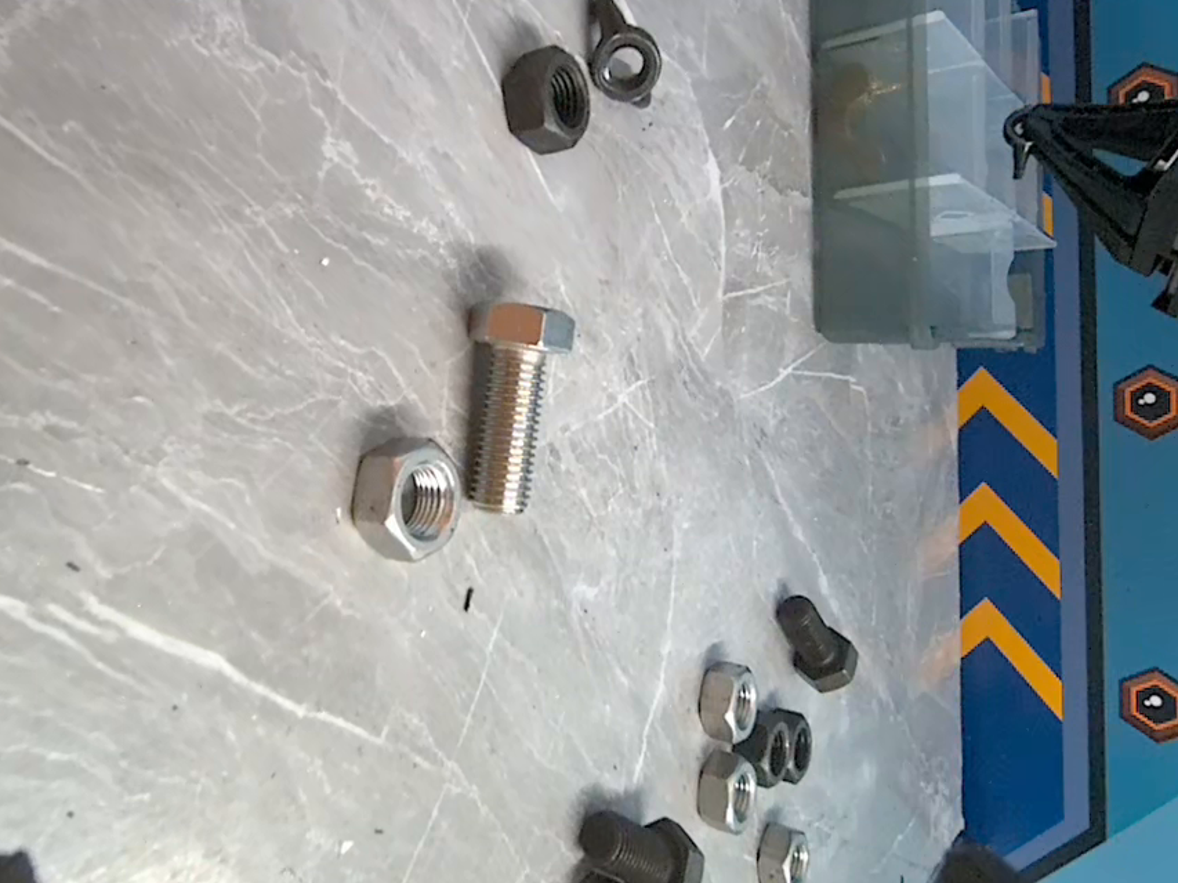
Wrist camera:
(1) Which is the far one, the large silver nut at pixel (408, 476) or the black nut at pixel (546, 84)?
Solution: The black nut is farther.
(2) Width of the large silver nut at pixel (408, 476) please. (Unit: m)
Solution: The large silver nut at pixel (408, 476): about 0.025 m.
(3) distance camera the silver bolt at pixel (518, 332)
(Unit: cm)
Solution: 23.0 cm, roughly.
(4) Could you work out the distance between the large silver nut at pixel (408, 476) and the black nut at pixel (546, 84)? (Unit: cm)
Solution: Around 10.7 cm, point to point.
